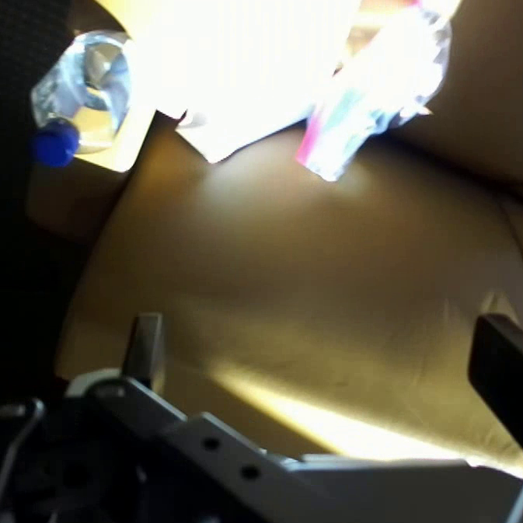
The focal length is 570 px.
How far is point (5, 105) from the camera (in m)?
1.21
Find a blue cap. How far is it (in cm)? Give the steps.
Position in the image: (57, 137)
Edge pixels: (32, 143), (78, 143)
Size in pixels = 78 − 32 = 46 px
Actual size ≈ 3.4 cm
Depth = focal length × actual size / size in pixels = 570 × 3.4 / 46 = 42.1 cm
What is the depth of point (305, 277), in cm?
64.4
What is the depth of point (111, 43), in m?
0.53
